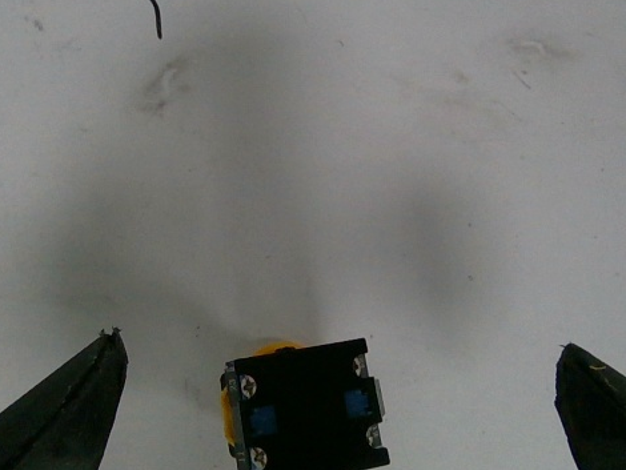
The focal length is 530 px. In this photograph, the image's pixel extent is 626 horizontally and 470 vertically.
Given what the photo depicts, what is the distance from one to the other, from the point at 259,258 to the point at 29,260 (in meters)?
0.084

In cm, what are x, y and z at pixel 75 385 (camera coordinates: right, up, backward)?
(-3.7, -2.3, -8.1)

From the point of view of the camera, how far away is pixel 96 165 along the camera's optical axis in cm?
20.2

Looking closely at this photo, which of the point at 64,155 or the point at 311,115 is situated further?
the point at 311,115

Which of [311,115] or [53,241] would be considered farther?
[311,115]

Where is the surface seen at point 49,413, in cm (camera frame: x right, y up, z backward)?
(-3.8, -2.6, -7.4)

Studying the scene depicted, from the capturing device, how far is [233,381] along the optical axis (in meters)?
0.123

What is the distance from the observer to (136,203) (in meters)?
0.201

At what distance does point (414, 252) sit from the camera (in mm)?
212

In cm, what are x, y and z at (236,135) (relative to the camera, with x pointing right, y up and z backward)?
(-3.1, 4.1, -21.5)

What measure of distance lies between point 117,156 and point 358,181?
0.316ft

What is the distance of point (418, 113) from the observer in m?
0.230

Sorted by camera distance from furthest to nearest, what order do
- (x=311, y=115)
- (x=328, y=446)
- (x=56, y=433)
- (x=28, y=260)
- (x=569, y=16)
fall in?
(x=569, y=16) → (x=311, y=115) → (x=28, y=260) → (x=328, y=446) → (x=56, y=433)

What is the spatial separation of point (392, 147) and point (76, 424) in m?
0.173

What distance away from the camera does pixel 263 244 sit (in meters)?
0.204

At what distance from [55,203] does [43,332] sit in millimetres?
48

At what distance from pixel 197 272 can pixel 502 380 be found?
0.122 m

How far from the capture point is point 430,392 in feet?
0.651

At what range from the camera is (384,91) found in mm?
231

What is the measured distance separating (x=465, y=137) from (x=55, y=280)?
0.174 metres

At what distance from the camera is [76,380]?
0.081 metres

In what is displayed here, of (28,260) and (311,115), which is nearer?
(28,260)

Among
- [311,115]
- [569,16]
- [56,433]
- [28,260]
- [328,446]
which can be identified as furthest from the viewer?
[569,16]
